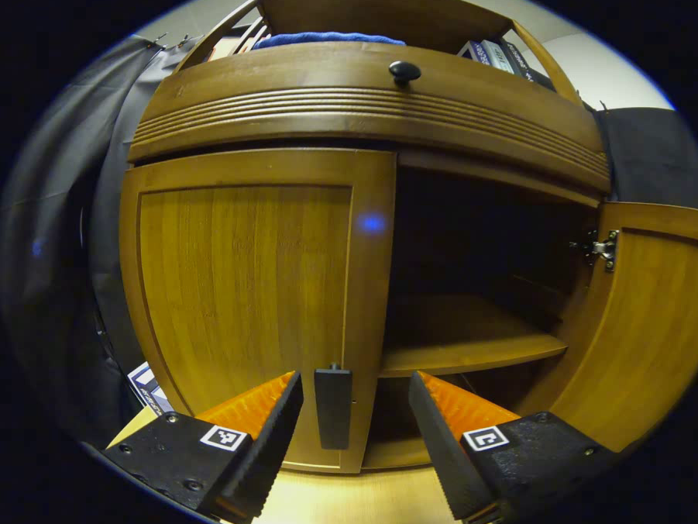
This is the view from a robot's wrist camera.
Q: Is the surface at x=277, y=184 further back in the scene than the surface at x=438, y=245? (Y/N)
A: N.
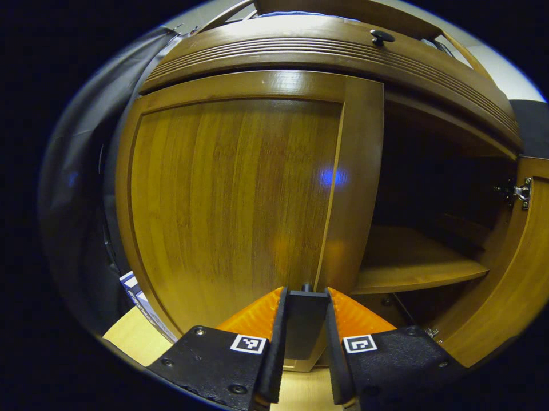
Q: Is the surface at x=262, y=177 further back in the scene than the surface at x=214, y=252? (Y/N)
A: N.
